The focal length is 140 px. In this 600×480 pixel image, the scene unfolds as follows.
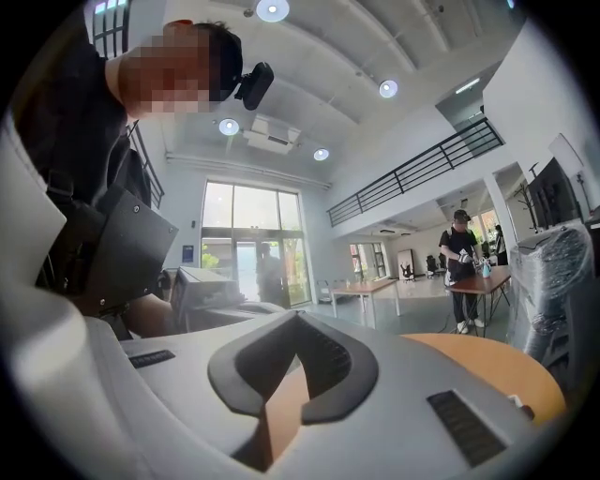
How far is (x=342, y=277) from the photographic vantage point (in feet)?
21.502

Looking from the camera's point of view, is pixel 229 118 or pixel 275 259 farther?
pixel 275 259

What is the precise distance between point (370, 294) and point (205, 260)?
484.3cm

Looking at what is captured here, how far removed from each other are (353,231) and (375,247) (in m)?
3.832

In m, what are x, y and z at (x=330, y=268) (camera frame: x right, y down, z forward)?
(1.366, 1.401, 6.321)

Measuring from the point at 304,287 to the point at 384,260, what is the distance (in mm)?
5826

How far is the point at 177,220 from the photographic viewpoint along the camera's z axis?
364.4 cm

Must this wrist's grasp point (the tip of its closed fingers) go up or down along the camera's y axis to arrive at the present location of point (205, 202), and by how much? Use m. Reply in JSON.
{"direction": "up", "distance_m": 1.346}

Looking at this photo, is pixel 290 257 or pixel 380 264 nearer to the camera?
pixel 290 257

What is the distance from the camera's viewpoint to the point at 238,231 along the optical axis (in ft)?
16.422

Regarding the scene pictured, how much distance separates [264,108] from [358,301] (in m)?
7.886

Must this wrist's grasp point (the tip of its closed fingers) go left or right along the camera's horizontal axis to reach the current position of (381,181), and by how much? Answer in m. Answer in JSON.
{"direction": "right", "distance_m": 3.014}

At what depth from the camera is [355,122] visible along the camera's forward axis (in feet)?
15.896

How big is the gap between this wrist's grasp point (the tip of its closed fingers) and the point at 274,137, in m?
5.085

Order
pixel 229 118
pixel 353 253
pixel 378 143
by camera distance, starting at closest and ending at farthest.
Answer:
pixel 229 118 < pixel 378 143 < pixel 353 253

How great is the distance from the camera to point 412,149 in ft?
11.683

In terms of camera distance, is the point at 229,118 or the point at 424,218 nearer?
the point at 229,118

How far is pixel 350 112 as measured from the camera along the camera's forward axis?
14.563 feet

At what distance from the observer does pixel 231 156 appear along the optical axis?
15.518 ft

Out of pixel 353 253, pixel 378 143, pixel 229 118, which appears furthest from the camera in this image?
pixel 353 253

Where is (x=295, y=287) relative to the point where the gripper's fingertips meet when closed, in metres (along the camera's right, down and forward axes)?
(-0.195, 1.989, 5.559)

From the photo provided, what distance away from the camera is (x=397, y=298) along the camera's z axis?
288.6 cm

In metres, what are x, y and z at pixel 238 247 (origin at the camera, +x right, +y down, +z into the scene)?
(-2.251, 0.360, 4.880)

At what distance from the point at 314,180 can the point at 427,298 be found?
6.511 metres

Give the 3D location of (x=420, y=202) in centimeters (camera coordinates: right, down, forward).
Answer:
(365.5, -110.1, 348.9)

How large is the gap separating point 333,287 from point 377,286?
131.00 inches

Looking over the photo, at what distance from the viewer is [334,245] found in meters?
6.782
